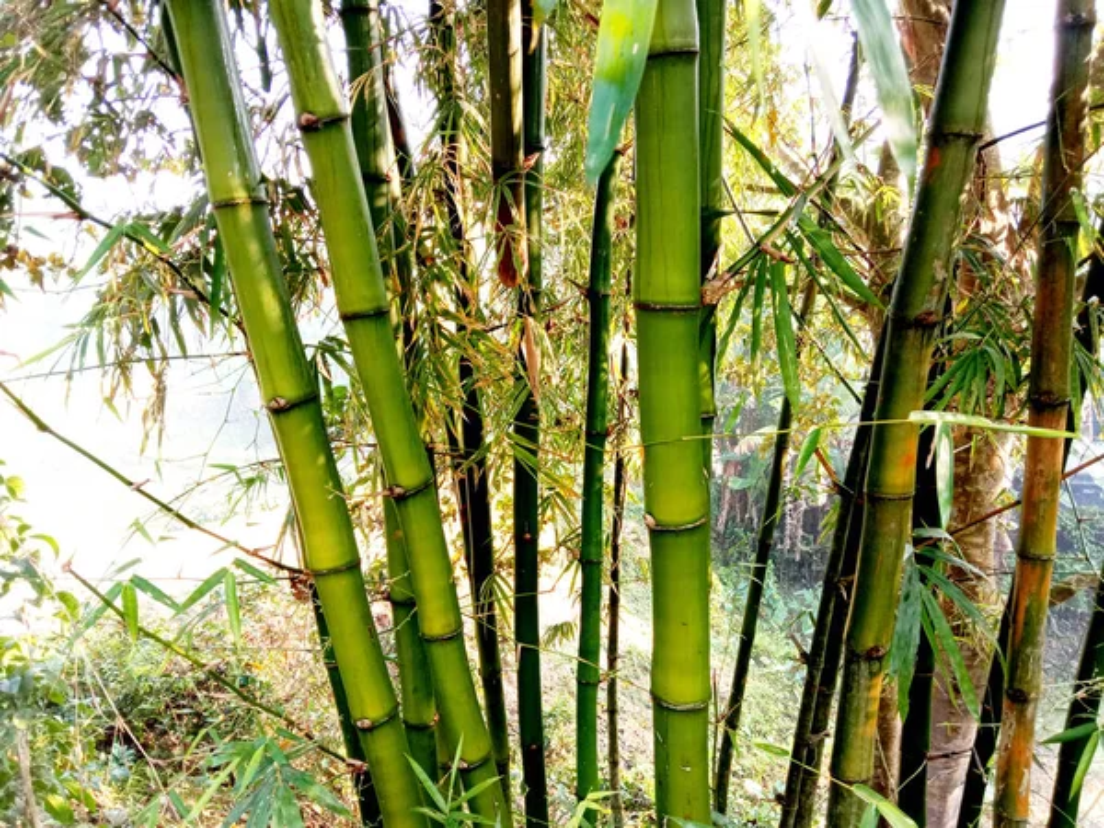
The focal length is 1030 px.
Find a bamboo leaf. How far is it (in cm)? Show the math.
Pixel: (983, 424)
Opposite edges: (909, 414), (1075, 437)
Span in pixels = √((1075 − 909)² + (437 − 414)²) = 168 px
Actual span ≈ 19.4 cm
Distance from the camera = focal length × actual span ÷ span in pixels = 1030 × 19.4 ÷ 168 = 118.9 cm
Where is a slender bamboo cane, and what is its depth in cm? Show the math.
Pixel: (770, 517)
Opposite edges: (720, 810), (858, 48)
Span in pixels = √((858 − 720)² + (810 − 48)²) = 774 px
Actual span ≈ 159.1 cm
Distance from the camera = focal length × actual span ÷ span in pixels = 1030 × 159.1 ÷ 774 = 211.7 cm
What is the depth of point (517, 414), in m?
1.885
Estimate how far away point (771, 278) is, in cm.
142.4
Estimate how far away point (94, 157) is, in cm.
209.9
